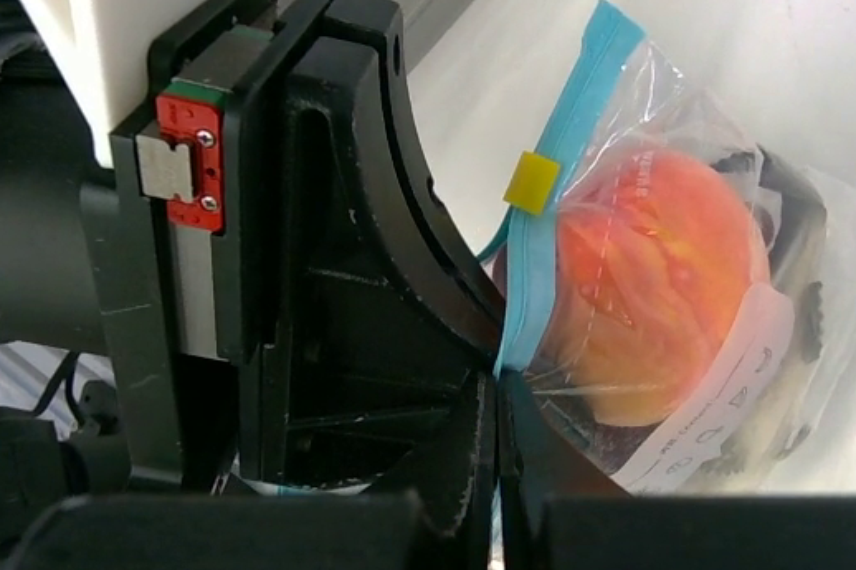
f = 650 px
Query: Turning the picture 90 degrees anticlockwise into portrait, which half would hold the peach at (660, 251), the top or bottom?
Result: top
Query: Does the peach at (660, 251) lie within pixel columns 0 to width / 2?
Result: no
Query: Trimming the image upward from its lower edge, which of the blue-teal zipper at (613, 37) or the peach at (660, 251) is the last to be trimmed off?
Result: the blue-teal zipper
